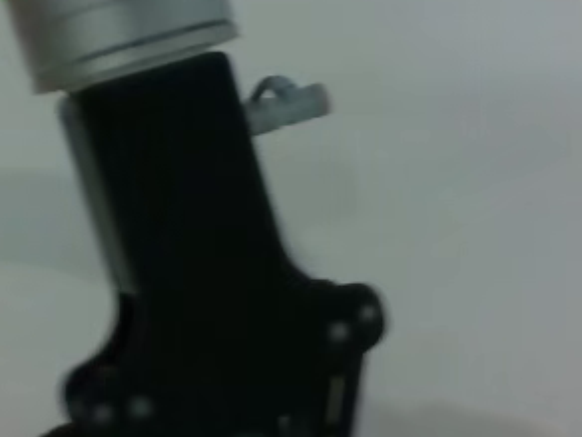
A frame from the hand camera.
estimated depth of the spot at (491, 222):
52.1 centimetres
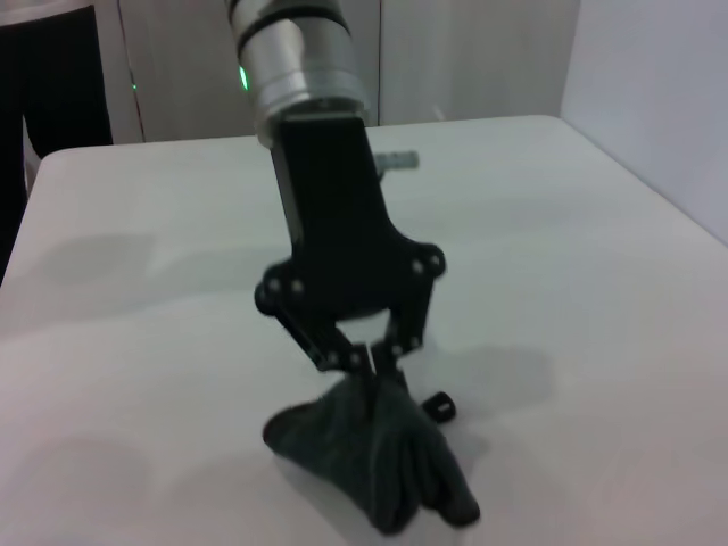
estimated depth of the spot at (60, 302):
50.6 centimetres
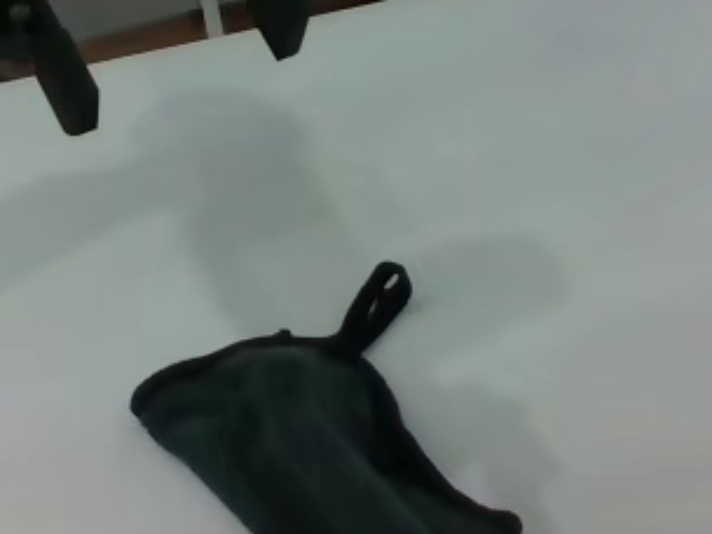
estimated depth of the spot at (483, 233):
58.9 centimetres
